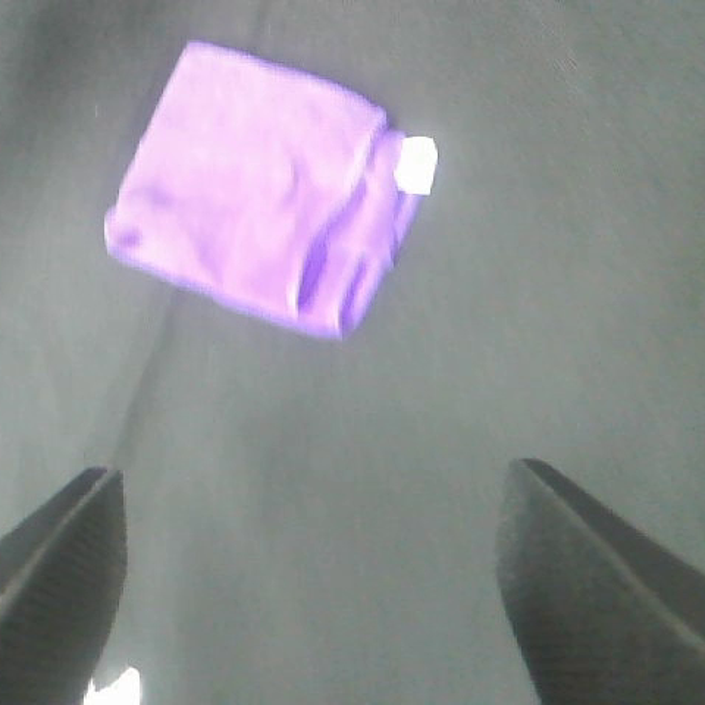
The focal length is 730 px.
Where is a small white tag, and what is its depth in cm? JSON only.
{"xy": [416, 168], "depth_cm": 42.9}
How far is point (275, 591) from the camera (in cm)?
42.2
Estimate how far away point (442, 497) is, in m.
0.407
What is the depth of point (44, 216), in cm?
48.8
